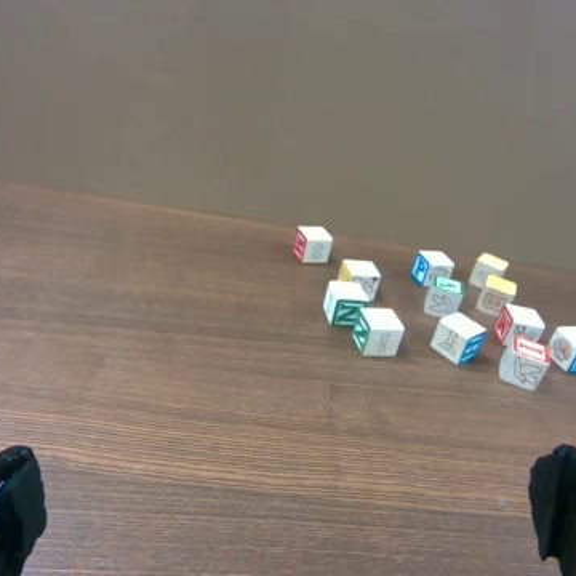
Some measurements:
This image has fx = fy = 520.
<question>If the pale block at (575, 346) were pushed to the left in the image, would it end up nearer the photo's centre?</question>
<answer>Yes.</answer>
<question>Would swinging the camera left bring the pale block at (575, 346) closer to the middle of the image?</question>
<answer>No.</answer>
